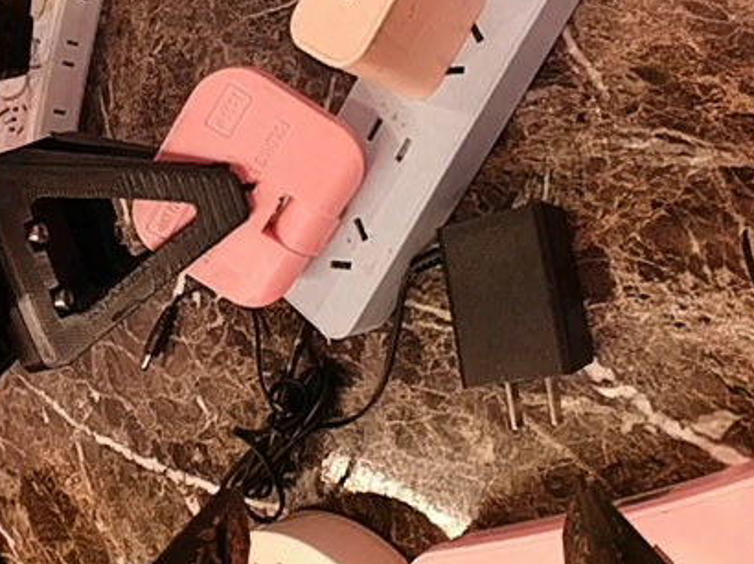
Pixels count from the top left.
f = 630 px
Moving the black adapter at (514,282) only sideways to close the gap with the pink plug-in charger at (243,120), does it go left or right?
Left.
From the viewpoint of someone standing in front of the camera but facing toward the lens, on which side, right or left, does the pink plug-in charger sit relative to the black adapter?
Right.
